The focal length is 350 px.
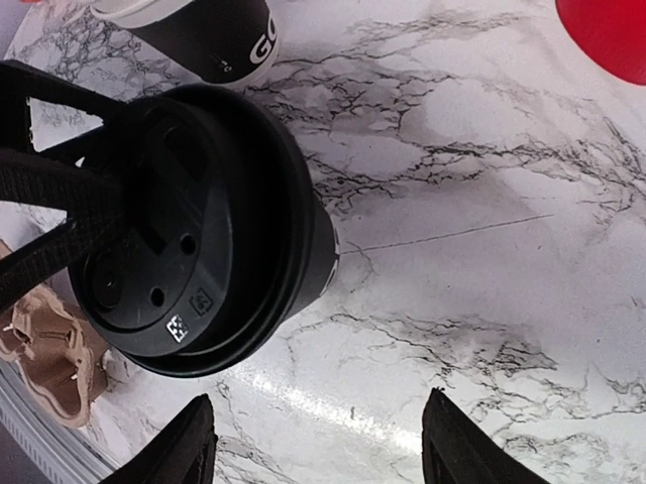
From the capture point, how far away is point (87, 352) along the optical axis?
18.8cm

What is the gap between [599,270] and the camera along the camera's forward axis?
153 mm

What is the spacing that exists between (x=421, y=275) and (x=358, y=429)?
0.316ft

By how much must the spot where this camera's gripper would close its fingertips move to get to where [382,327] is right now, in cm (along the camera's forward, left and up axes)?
(9.1, -3.6, 0.4)

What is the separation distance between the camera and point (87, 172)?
0.074 meters

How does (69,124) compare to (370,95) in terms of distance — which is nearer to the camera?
(370,95)

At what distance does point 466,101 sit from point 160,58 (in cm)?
24.3

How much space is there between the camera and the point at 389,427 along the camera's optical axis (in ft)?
0.580

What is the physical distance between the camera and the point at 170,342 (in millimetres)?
78

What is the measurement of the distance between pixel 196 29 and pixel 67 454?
0.394 metres

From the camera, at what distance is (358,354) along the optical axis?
18.6 centimetres

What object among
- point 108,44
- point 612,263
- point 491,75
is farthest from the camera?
point 108,44

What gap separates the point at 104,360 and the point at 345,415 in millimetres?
195

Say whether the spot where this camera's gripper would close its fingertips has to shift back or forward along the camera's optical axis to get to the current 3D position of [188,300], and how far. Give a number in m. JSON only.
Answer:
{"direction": "back", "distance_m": 0.017}

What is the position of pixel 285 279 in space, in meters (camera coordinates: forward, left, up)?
(0.085, 0.007, -0.010)

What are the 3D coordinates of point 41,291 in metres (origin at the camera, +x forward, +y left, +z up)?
(0.208, 0.209, -0.040)

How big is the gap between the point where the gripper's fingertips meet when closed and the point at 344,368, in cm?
9.7

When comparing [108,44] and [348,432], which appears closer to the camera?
[348,432]

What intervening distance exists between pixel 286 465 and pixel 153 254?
0.583 ft

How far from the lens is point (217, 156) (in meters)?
0.076

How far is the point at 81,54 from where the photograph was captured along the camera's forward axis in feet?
0.956

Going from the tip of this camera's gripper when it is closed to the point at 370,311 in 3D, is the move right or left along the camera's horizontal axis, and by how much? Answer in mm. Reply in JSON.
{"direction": "right", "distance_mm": 30}

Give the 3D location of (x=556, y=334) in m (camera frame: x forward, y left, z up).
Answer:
(0.157, -0.135, -0.053)

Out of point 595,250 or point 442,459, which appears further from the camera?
point 595,250

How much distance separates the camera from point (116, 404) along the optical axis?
0.229 metres

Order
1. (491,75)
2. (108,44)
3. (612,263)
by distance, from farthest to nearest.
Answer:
(108,44) → (491,75) → (612,263)

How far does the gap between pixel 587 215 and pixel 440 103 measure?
110mm
